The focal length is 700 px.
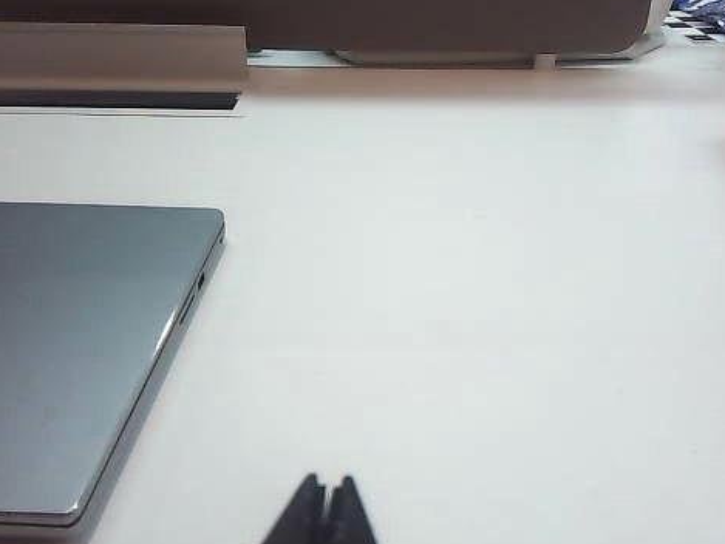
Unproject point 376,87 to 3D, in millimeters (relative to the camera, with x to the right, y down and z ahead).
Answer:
(14, -193, 724)

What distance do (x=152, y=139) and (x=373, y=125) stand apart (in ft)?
0.625

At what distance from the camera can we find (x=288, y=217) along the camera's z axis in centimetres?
48.4

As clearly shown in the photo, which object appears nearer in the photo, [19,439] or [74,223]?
[19,439]

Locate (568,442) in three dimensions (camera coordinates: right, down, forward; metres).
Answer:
(0.091, 0.075, 0.311)

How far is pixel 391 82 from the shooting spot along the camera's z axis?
74.0 cm

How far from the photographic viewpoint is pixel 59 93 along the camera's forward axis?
2.305 ft

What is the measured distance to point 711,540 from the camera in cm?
26.9

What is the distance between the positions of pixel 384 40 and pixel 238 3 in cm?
15.7

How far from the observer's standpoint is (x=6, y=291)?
37.4 centimetres

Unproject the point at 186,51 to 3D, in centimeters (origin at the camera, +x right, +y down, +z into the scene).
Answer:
(-18.2, -22.8, 72.7)

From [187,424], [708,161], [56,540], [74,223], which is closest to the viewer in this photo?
[56,540]

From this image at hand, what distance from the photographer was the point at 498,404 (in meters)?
0.331

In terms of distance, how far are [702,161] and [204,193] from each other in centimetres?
39.9

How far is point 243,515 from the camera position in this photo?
0.282 meters

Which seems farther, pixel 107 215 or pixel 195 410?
pixel 107 215

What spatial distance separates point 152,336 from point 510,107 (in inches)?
17.90

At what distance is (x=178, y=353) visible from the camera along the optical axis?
0.363 m

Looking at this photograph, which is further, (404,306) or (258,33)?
(258,33)

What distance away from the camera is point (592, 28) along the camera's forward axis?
0.742 meters

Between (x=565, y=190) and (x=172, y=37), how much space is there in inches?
17.29

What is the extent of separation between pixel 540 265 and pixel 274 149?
0.257 meters

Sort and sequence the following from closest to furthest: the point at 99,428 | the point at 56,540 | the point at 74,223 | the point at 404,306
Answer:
the point at 56,540 → the point at 99,428 → the point at 404,306 → the point at 74,223
